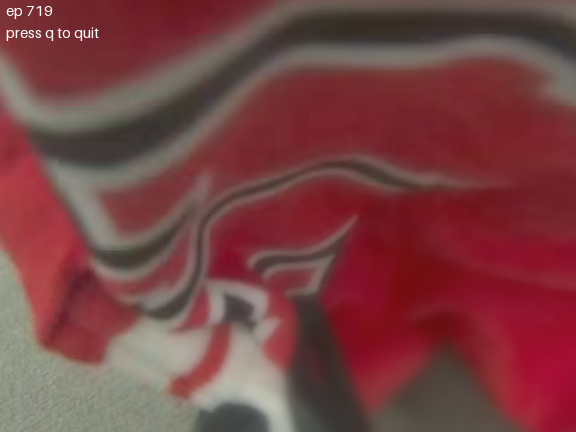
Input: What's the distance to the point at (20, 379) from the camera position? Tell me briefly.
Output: Estimated at 6.9 in.
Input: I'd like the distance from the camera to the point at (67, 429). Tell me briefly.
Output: It's about 6.0 in away.
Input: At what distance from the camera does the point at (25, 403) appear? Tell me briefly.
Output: Looks like 6.5 in.
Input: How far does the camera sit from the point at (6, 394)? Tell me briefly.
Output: Close to 6.8 in.
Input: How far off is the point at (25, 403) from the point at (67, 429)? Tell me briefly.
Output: Roughly 0.9 in in a straight line.
